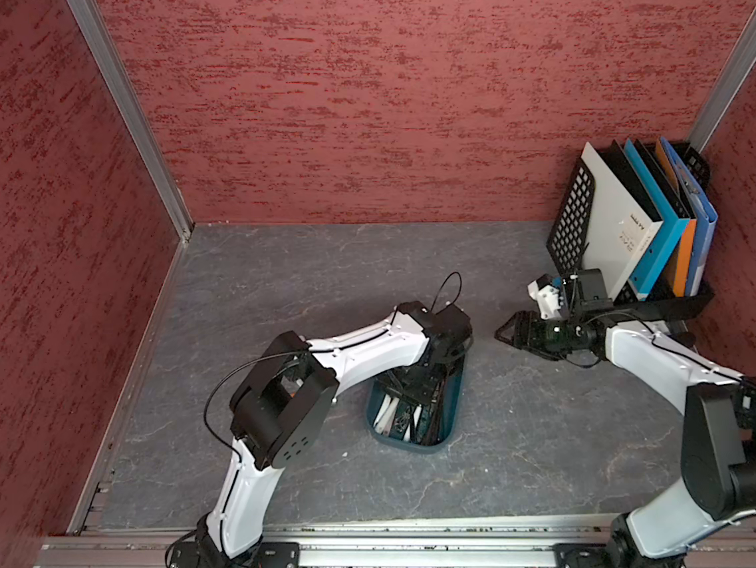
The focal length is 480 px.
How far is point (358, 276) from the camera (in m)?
1.146
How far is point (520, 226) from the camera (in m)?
1.239
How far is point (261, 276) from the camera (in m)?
1.130
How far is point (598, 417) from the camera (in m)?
0.927
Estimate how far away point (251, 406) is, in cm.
54.0
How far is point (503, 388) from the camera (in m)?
0.956
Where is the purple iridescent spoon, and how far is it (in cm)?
(449, 365), 93.6 cm
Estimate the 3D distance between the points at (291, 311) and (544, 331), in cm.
54.4
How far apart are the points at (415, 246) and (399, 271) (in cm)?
9.3
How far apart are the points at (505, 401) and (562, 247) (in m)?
0.400
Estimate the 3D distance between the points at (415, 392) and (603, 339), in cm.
31.3
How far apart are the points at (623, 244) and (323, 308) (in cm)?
62.6
